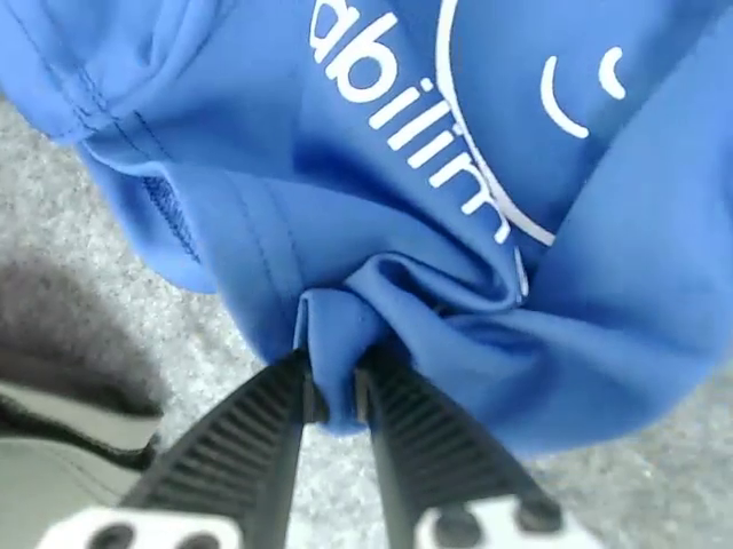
**Question:** I need to know which of point (584, 236) and point (57, 339) is farther from the camera.
**Answer:** point (57, 339)

**Question:** what depth is the blue shirt near (435, 195) at
Answer in inches.
**Answer:** approx. 4.9 inches

**Question:** How far away does point (496, 380) sit from the point where this was shot? Answer in inches.
**Answer:** approx. 4.9 inches

